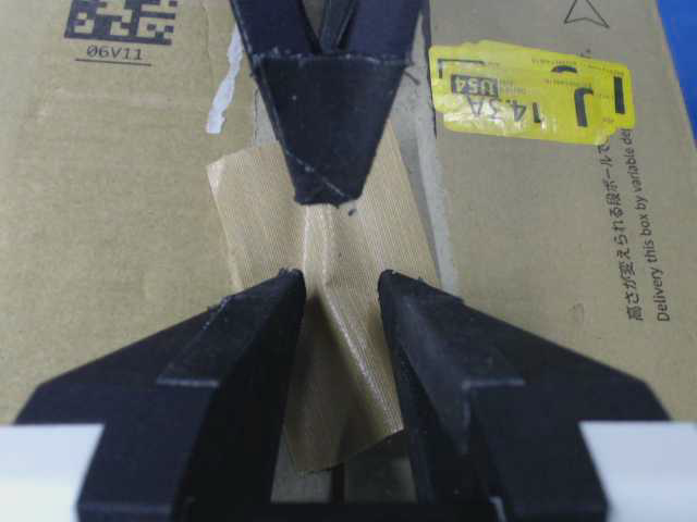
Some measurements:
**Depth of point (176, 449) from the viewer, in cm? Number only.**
8.0

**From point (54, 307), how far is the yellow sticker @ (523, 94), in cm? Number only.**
14.2

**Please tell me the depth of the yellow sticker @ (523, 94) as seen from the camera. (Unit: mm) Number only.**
209

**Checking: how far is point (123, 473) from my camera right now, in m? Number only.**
0.080

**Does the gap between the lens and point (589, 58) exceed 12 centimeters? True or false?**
true

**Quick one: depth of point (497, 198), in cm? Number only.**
19.3

